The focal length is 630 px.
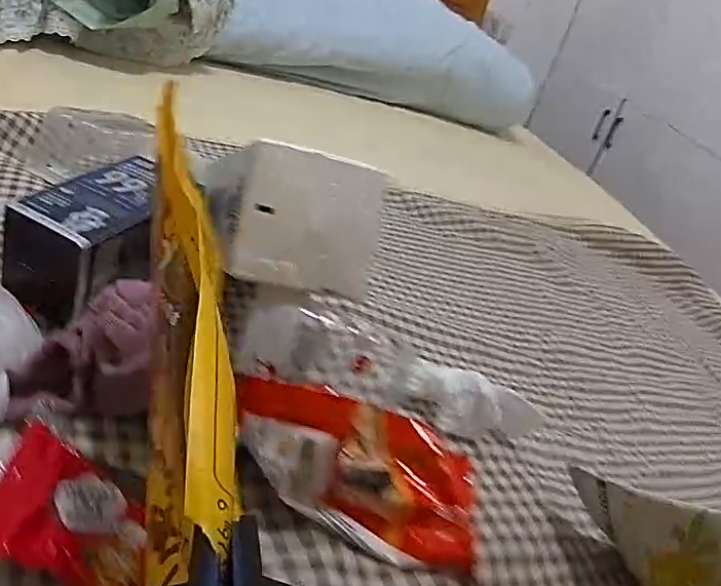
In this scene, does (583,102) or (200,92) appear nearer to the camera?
(200,92)

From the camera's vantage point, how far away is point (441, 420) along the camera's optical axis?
398mm

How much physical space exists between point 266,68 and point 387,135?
1.075 ft

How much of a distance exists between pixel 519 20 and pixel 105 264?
7.597 feet

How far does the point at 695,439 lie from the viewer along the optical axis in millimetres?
592

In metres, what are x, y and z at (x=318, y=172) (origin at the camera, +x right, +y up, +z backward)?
(-0.019, 0.061, -0.316)

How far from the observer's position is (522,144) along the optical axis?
1633 millimetres

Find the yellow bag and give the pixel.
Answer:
[189,321]

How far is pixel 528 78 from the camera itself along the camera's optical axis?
1.527 m

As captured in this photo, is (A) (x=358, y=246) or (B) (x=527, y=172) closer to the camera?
(A) (x=358, y=246)

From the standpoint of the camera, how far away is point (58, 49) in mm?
948

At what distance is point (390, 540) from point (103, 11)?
37.35 inches

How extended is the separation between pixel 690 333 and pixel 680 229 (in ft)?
3.587

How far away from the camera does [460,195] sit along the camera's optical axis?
0.959 meters

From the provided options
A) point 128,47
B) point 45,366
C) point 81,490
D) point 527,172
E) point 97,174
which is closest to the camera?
point 81,490

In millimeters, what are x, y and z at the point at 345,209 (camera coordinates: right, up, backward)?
(-7, 43, -324)

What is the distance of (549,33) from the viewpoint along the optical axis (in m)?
2.327

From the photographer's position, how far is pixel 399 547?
0.280 m
